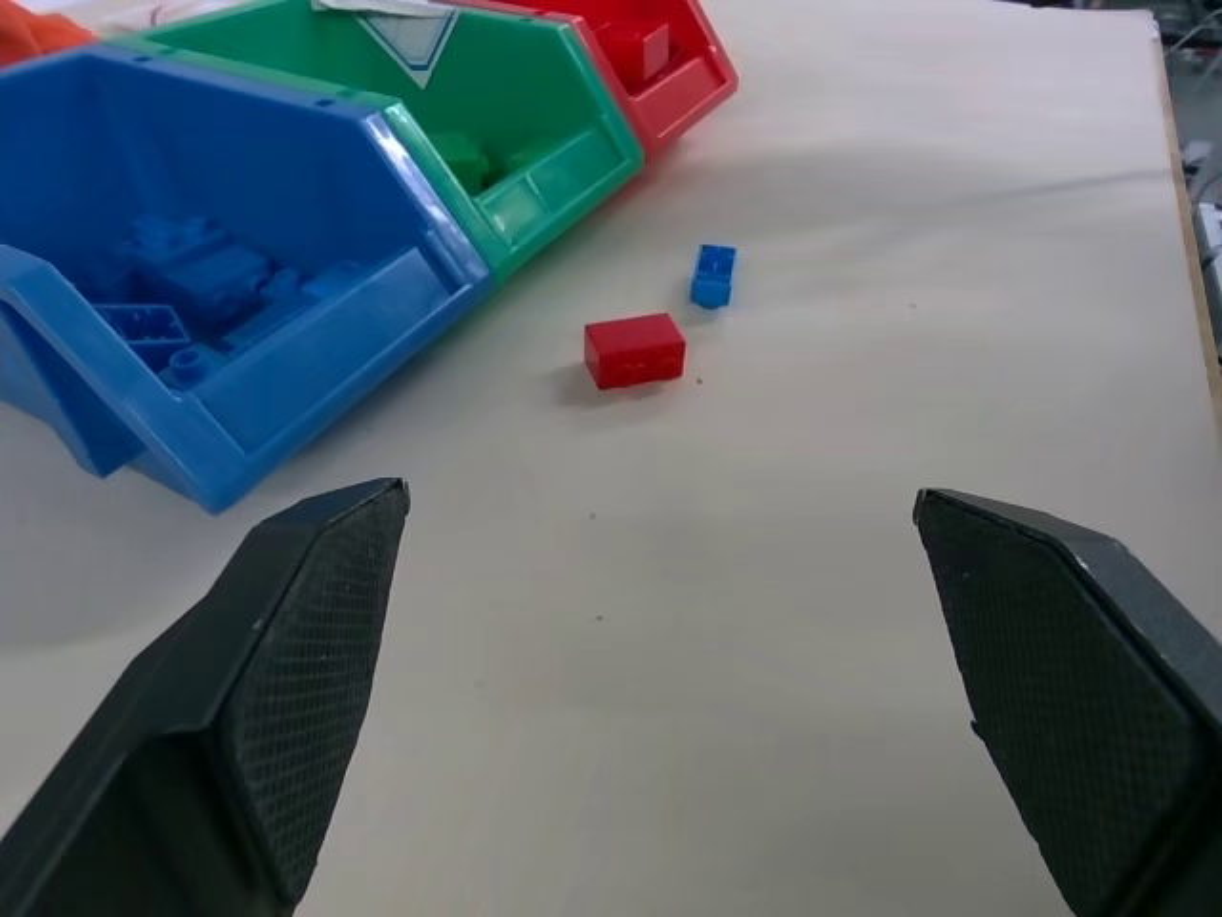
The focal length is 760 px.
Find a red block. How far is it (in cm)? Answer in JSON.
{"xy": [631, 352], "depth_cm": 25.7}
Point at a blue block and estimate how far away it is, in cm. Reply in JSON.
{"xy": [125, 144], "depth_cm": 28.5}
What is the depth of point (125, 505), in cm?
22.5
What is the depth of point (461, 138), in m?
0.340
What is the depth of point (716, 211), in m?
0.360
